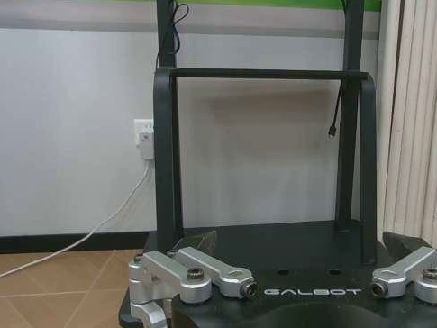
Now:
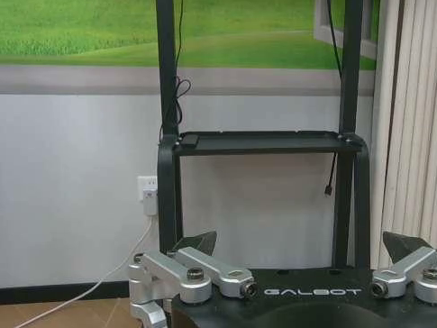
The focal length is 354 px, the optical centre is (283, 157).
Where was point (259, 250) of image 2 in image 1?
[259, 202]
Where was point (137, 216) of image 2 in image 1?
[133, 162]
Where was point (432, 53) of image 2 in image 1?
out of view
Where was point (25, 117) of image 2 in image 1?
[16, 53]
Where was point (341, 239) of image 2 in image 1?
[346, 186]
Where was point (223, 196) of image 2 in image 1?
[222, 143]
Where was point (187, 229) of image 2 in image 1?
[185, 180]
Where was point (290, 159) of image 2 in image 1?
[292, 103]
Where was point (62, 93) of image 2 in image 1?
[55, 27]
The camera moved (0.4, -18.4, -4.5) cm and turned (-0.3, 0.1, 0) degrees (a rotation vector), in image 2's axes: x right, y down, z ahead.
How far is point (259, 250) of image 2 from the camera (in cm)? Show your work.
In image 1: (259, 202)
Lens distortion: small
With the camera's turn undone = (259, 202) rotated by (0.3, -0.1, 0) degrees = (258, 200)
Disparity in y = 200 - 250 = -50 px
Pixels from centre = 200 - 157 = 43 px
Depth = (focal length * move down - pixels from centre * move ahead) / disparity = (354 * (-18.4) - 43 * (-4.5)) / (-50) = (-6513.6 - (-193.5)) / (-50) = -6320.1 / (-50) = 126.4 cm
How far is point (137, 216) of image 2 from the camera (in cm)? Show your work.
In image 1: (133, 162)
Lens distortion: small
With the camera's turn undone = (133, 162) rotated by (0.3, -0.1, 0) degrees = (132, 160)
Disparity in y = 160 - 216 = -56 px
Pixels from centre = 160 - 157 = 3 px
Depth = (focal length * move down - pixels from centre * move ahead) / disparity = (354 * (-18.4) - 3 * (-4.5)) / (-56) = (-6513.6 - (-13.5)) / (-56) = -6500.1 / (-56) = 116.1 cm
